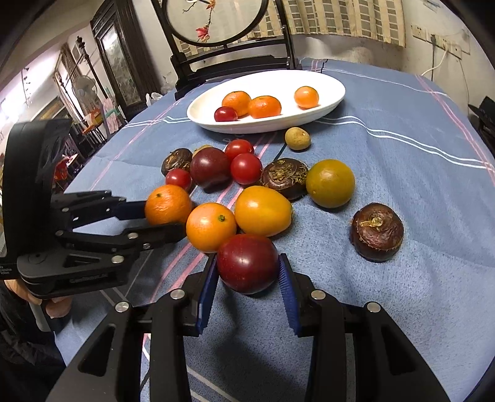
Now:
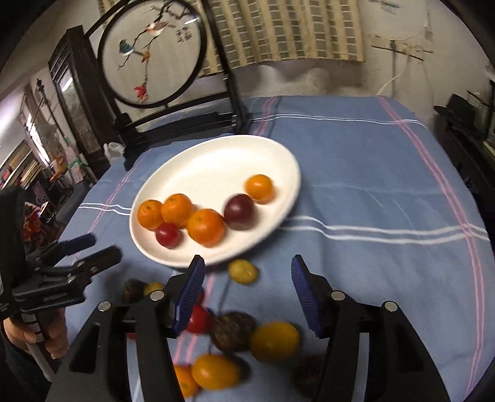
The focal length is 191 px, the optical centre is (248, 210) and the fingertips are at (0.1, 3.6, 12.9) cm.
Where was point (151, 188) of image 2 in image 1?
[206, 98]
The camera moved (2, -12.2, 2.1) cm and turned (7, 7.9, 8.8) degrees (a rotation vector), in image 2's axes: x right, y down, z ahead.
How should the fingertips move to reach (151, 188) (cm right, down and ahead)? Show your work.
Same point in image 1: (206, 98)
Lens distortion: too large to triangulate
Depth ≈ 30.5 cm
Right of the camera ≈ -17.2 cm
Down from the camera ≈ -3.9 cm
Offset = (right, down, depth) - fingertips = (-17.2, -3.9, 30.5) - (0.1, 3.6, 12.9) = (-17.3, -7.5, 17.6) cm
Between the fingers? no
